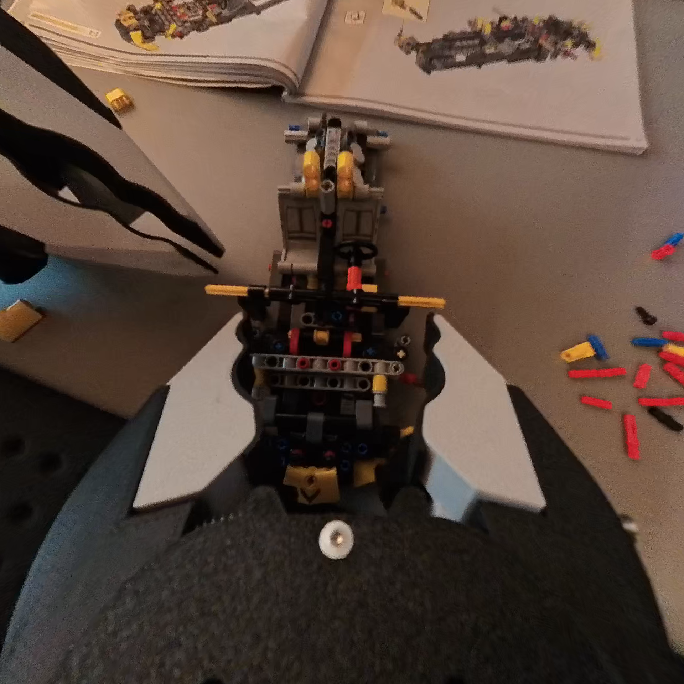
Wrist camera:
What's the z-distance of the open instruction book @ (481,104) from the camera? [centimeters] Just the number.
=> 22.2
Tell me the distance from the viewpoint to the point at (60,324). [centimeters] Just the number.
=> 18.1
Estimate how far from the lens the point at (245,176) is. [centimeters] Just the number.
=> 20.8
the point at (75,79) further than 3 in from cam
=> Yes.
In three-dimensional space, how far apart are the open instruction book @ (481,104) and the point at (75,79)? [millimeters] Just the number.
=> 252
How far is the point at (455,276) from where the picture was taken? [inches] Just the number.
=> 7.5
